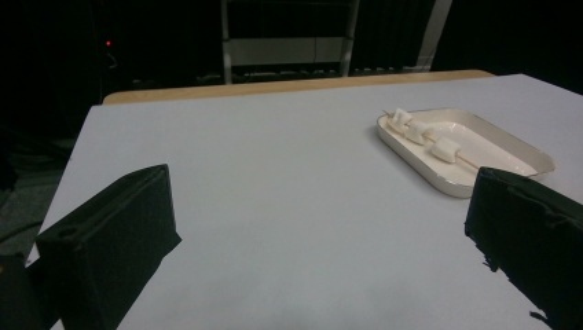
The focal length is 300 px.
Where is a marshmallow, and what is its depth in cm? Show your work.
Location: (446, 147)
Edges: (435, 144), (455, 154)
Span in pixels = √((455 - 435)² + (154 - 144)²) = 22 px
Real span ≈ 2.4 cm
Distance = focal length · real span / span in pixels = 300 · 2.4 / 22 = 32.7 cm
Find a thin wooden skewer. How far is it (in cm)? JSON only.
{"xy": [429, 138], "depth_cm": 35.3}
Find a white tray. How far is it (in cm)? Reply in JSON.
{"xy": [492, 147], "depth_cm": 36.2}
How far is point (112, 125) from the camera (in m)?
0.359
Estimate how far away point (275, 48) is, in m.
1.781
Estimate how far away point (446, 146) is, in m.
0.328
